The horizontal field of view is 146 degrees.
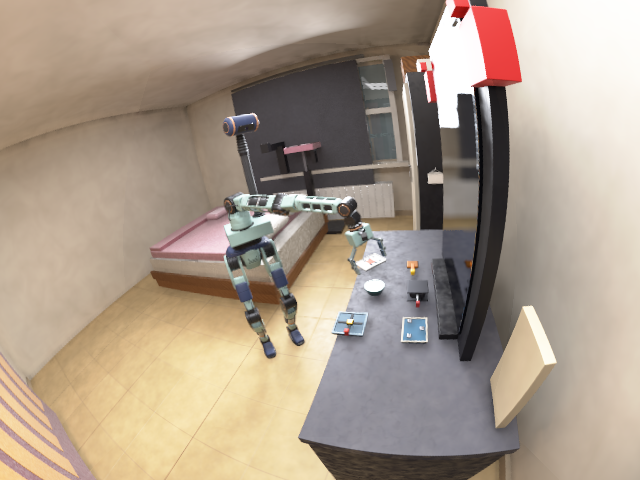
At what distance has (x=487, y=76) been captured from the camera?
0.927 feet

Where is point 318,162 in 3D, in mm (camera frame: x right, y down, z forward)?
(-23, -1189, 3720)

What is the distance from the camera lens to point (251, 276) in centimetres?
228.7

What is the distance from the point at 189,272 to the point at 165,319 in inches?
24.70

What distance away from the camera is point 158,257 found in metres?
2.791

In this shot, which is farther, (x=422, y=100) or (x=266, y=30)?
(x=266, y=30)

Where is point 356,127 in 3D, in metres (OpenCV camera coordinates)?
(0.521, -1.606, 3.305)

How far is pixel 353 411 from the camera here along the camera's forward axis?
603 mm

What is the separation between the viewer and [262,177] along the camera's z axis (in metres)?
4.125

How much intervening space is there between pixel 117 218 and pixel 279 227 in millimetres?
2747

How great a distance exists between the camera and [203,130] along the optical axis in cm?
427.5

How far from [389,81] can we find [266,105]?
6.275 feet

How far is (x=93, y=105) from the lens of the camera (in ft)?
6.208

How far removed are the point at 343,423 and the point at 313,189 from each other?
3.372 metres

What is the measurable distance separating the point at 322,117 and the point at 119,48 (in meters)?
2.809

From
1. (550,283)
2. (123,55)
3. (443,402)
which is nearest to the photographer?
(443,402)

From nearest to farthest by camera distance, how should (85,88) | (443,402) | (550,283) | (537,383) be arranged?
(537,383), (443,402), (550,283), (85,88)

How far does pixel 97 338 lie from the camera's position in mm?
2076

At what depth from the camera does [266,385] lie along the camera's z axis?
1535 mm

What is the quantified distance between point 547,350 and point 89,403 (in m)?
2.997

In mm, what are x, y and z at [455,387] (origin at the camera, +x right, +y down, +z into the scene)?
(408, 444, 586)

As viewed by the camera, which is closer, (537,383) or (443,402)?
(537,383)

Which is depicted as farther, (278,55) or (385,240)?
(278,55)
